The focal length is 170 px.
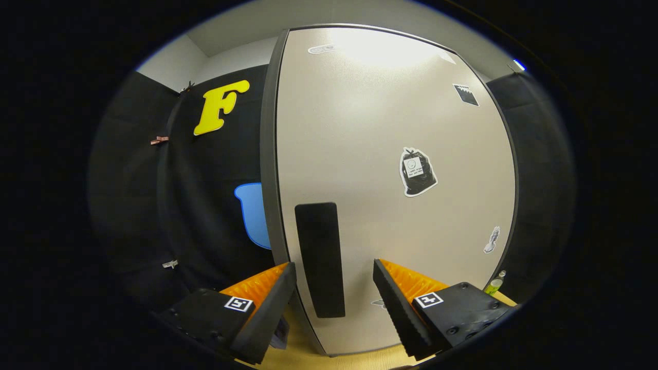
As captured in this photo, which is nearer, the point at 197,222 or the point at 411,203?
the point at 411,203

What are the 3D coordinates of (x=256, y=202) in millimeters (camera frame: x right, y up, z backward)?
(-287, -45, -583)

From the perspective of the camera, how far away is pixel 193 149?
20.93 inches

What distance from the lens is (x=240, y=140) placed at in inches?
22.58

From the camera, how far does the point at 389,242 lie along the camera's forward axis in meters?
0.16

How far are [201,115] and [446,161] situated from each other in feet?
2.97

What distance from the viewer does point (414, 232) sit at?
164 mm

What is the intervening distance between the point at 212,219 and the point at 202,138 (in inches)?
16.01

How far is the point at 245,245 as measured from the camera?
59.3 cm

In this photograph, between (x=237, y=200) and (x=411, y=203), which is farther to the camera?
(x=237, y=200)

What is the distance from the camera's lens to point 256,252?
1.969ft

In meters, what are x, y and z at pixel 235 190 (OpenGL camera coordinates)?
(-0.385, 0.004, -0.581)

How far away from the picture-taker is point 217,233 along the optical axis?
56.8 cm

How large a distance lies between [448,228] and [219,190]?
2.379 ft

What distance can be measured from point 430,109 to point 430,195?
0.404 feet

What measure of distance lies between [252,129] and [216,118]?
0.21 metres

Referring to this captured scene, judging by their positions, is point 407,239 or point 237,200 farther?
point 237,200

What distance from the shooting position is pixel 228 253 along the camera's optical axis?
1.895ft

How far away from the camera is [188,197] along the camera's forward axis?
53.5cm

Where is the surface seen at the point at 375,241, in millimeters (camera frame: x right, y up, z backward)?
(42, -58, -161)

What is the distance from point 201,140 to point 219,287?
814mm
